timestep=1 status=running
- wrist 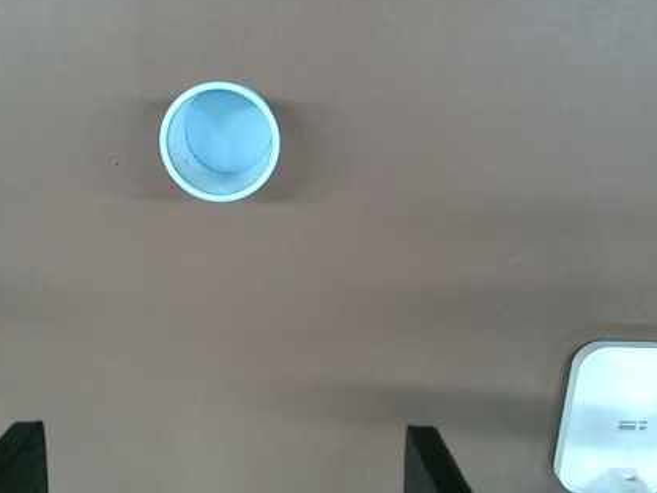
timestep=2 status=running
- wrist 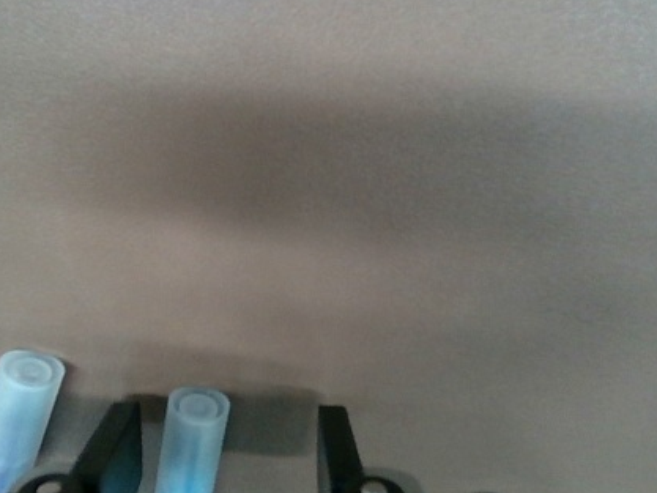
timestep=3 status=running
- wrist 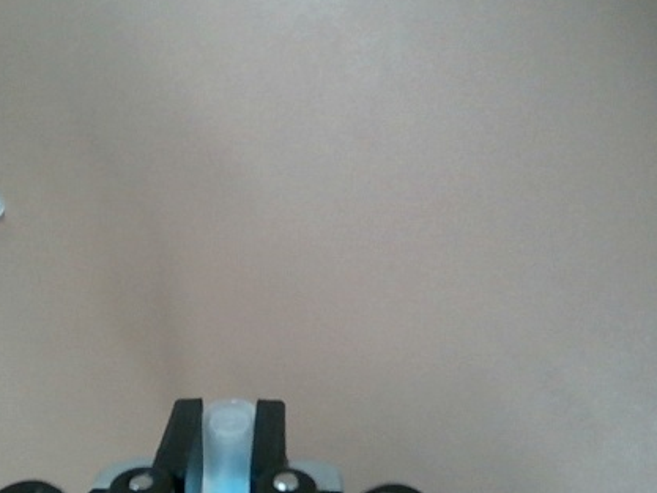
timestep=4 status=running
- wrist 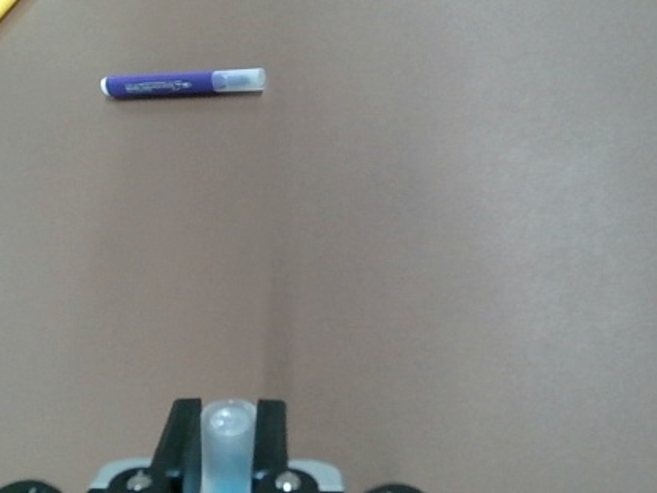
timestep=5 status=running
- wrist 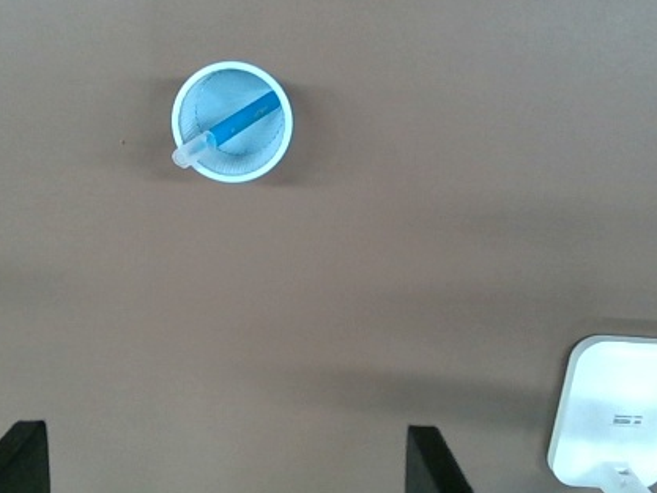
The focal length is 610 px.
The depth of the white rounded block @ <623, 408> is 64.6 centimeters.
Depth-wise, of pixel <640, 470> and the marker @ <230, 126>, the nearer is the marker @ <230, 126>.
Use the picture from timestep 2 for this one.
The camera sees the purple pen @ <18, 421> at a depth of 14.5 centimeters.
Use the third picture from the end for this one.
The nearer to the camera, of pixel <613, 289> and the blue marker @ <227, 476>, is the blue marker @ <227, 476>.
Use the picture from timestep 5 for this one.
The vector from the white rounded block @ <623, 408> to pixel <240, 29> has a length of 52.7 centimeters.
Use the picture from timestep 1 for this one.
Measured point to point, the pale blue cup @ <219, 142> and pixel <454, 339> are 30.0 centimeters apart.
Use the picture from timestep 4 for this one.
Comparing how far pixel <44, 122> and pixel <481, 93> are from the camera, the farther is pixel <44, 122>.
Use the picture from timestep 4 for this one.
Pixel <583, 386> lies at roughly 30.3 centimeters from the camera.
